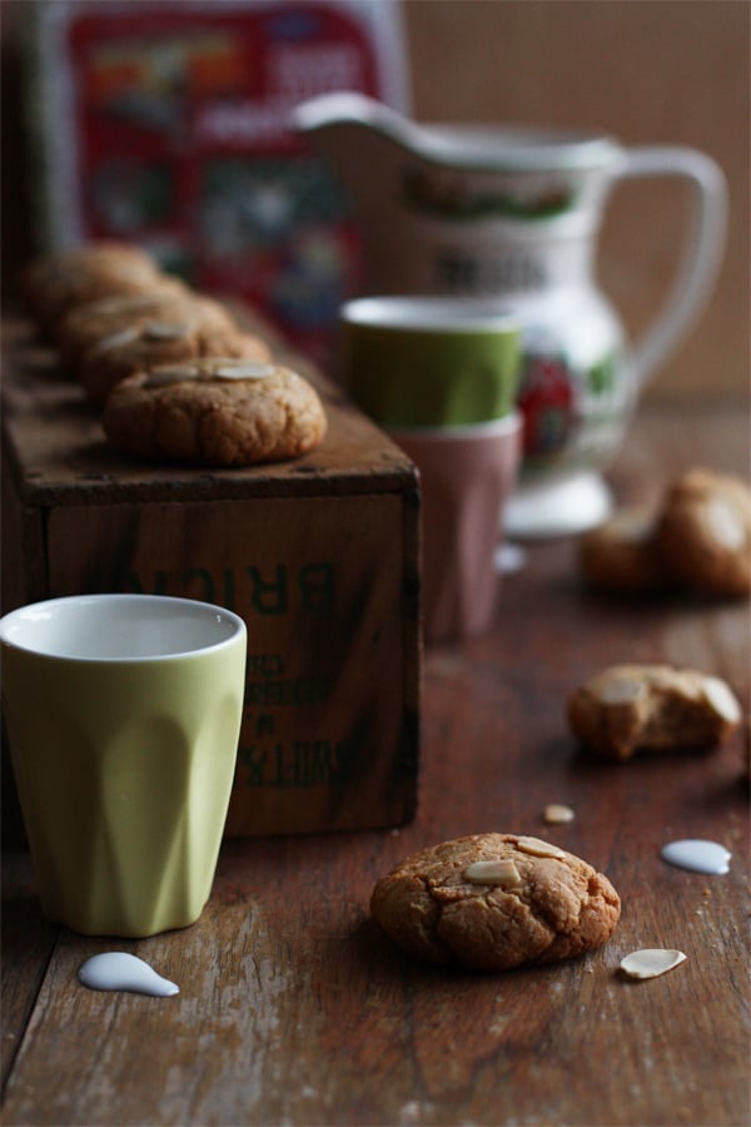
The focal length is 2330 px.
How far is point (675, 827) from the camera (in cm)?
68.0
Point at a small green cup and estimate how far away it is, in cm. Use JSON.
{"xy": [429, 360], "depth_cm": 79.7}
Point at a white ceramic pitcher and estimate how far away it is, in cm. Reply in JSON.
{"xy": [523, 269], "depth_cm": 93.1}
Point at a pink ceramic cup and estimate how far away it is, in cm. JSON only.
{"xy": [461, 517], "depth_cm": 81.5}
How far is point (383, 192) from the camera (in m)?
0.932
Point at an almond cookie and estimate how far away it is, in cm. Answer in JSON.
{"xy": [496, 904], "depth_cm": 59.9}
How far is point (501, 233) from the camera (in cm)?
92.1
